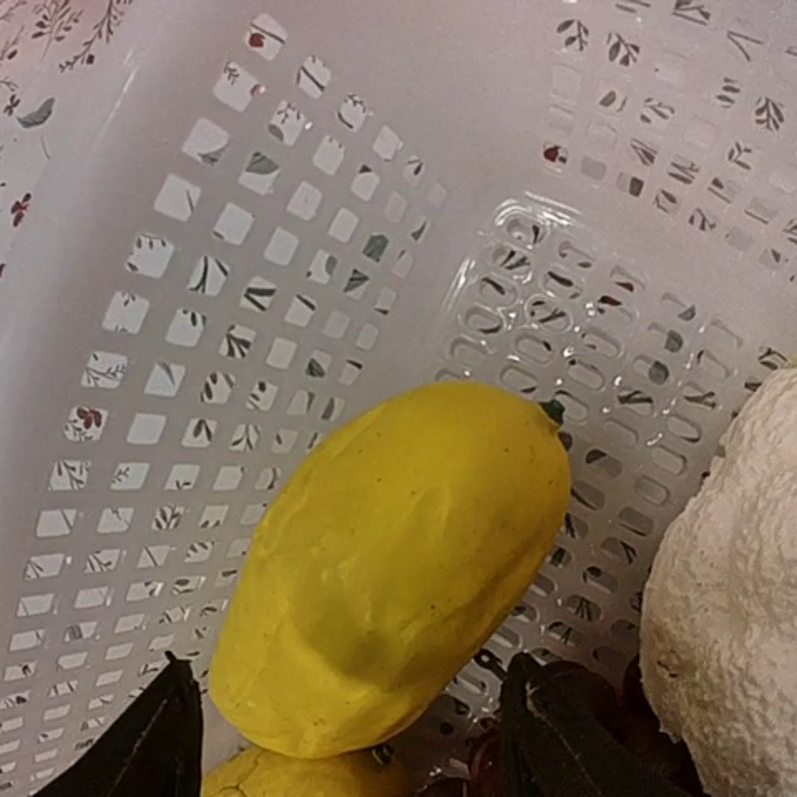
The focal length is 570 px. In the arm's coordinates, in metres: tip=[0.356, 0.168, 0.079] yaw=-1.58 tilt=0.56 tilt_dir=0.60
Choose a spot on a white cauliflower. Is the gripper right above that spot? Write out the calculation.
White cauliflower: at (772, 563)
Spot straight below the gripper: (369, 656)
Gap right in the image ≈ 0.074 m
Gap up in the image ≈ 0.023 m
Image right, in the arm's axes = (cos(yaw), sin(yaw)) = (cos(-1.58), sin(-1.58)) = (-0.009, -1.000)
Image up, in the arm's axes = (-sin(yaw), cos(yaw)) = (1.000, -0.009)
Move = gap right * image right + gap up * image up = 0.074 * (-0.009, -1.000) + 0.023 * (1.000, -0.009) = (0.022, -0.074) m
Goal = tip + move = (0.356, 0.168) + (0.022, -0.074) = (0.378, 0.094) m
Distance to move = sqrt(0.022^2 + (-0.074)^2) = 0.077 m
Lined up (within 0.02 m)? 0.077 >= 0.02, so no
